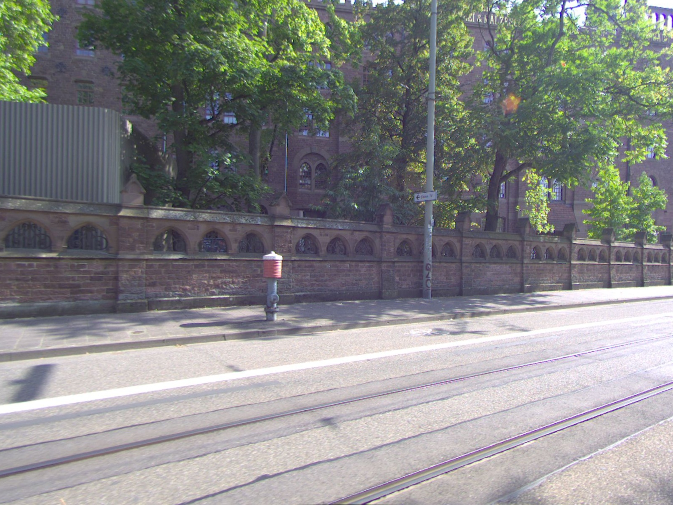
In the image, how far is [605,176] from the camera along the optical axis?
21.4 m

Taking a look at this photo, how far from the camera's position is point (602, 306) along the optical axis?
1292cm

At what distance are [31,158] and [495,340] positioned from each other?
10827 millimetres

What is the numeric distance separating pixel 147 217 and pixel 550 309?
36.3 feet

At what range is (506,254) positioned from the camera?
16103 millimetres

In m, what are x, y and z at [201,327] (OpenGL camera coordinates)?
(-2.43, -1.29, -7.54)

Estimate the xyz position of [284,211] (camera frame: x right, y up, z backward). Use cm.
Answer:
(-136, 104, -1090)

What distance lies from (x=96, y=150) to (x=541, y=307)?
12.9 meters

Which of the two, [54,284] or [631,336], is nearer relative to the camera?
[631,336]

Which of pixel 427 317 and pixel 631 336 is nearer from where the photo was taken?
pixel 631 336

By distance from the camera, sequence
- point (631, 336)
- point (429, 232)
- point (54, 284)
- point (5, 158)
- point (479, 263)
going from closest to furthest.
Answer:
1. point (631, 336)
2. point (54, 284)
3. point (5, 158)
4. point (429, 232)
5. point (479, 263)

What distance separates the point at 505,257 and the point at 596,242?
708 centimetres

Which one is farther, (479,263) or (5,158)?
(479,263)

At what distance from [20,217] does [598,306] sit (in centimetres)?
1530

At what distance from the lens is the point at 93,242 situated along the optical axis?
872 centimetres

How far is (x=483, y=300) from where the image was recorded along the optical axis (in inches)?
505

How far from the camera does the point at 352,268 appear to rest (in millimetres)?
12142

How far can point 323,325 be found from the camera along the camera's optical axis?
8608 millimetres

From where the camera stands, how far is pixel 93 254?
8633 mm

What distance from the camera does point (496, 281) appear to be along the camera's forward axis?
1555cm

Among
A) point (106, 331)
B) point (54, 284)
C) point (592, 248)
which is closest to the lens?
point (106, 331)

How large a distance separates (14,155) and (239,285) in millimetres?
5802

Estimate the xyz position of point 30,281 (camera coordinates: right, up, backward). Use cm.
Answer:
(-585, -54, -812)
